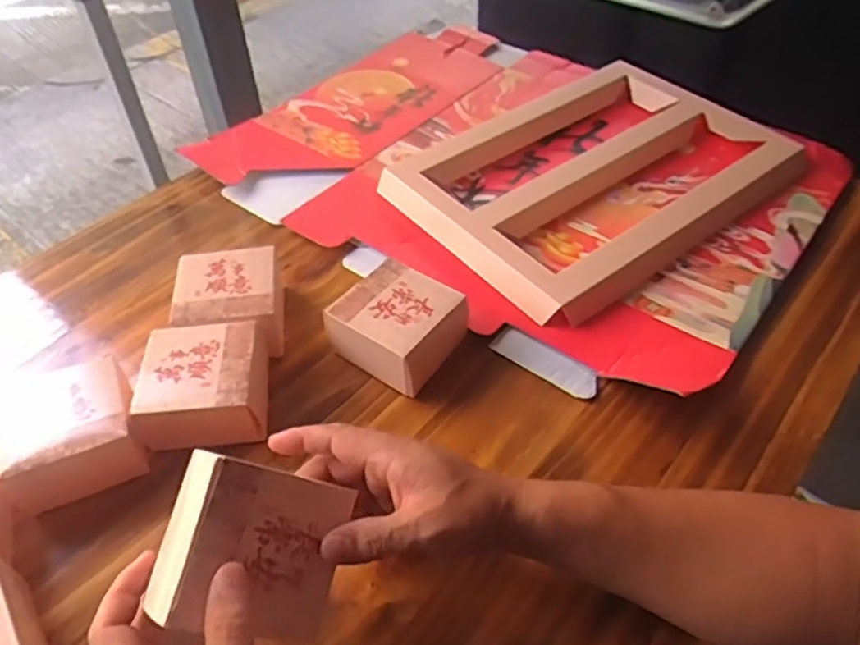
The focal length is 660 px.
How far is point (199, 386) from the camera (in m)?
0.495
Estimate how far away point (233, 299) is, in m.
0.558
